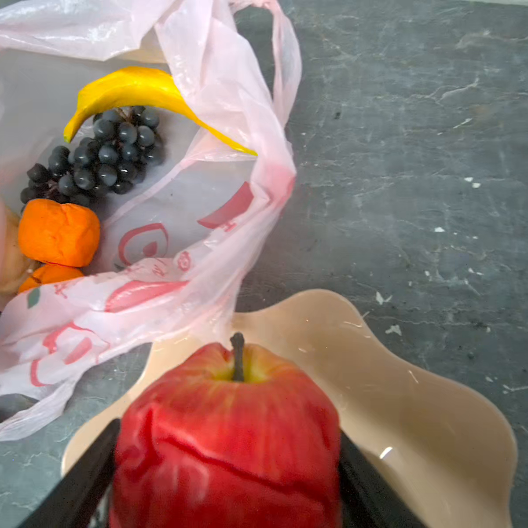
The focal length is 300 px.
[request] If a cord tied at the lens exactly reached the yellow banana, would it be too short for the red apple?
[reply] no
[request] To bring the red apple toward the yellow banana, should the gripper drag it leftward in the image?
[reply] yes
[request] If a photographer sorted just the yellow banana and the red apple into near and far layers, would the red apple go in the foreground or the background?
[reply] the foreground
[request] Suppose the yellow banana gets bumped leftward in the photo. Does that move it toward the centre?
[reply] no
